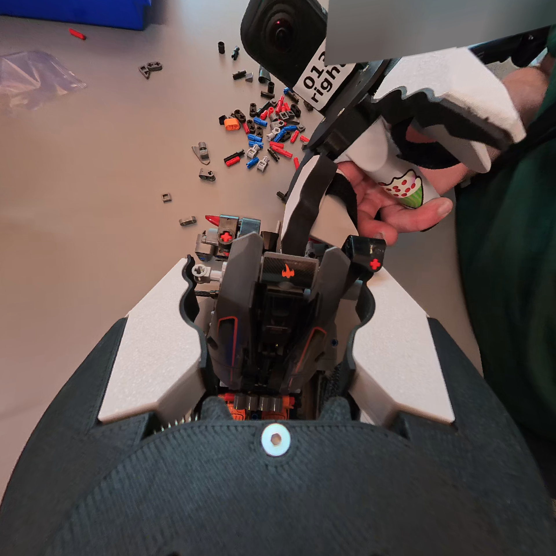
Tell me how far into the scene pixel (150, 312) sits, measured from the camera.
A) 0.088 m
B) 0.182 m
A)
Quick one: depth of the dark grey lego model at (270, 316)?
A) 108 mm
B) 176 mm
A)
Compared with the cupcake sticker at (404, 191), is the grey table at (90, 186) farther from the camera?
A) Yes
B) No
A)
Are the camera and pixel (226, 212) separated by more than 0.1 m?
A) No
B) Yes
B)
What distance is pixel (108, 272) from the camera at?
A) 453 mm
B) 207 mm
B)
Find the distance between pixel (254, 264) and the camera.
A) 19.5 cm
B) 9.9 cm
B)
